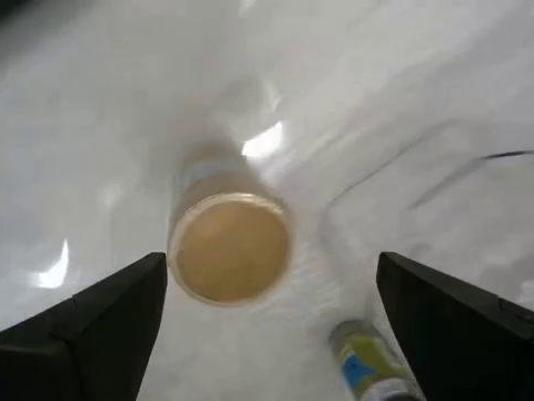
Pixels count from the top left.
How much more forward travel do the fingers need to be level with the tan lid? ~4.9cm
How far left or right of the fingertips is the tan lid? Left: 1.5cm
